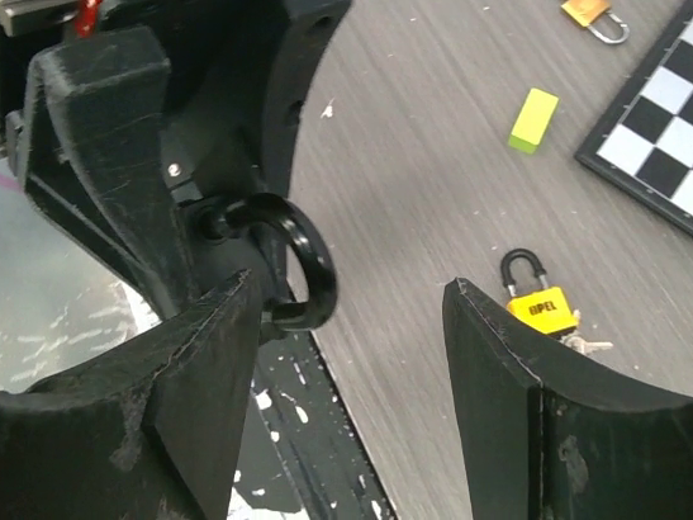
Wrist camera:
> Estimate the left/right move needed to align the gripper with the yellow padlock at (539, 310).
0.143m to the right
> fingertips to the yellow padlock at (539, 310), forward component along the approach axis only?
0.137m
